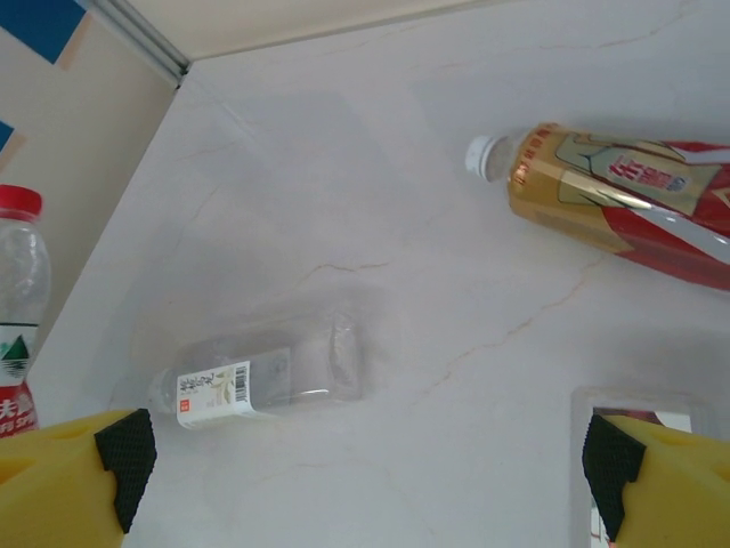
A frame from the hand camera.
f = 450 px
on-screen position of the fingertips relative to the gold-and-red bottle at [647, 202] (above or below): Below
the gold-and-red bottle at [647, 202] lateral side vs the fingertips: Right
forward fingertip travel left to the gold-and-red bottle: 6.1 in
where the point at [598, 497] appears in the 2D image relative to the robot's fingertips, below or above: Below
